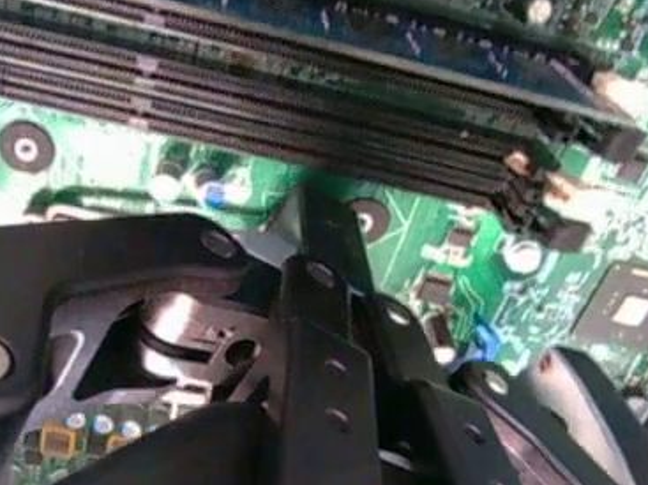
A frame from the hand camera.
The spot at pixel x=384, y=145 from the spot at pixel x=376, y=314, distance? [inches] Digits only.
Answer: 1.5
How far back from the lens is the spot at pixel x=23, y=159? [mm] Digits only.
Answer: 146
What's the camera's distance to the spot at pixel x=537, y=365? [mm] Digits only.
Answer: 155
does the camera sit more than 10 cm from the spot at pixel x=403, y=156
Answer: Yes
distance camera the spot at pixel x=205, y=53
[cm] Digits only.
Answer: 13.7
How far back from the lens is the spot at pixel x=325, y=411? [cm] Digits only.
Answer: 8.5
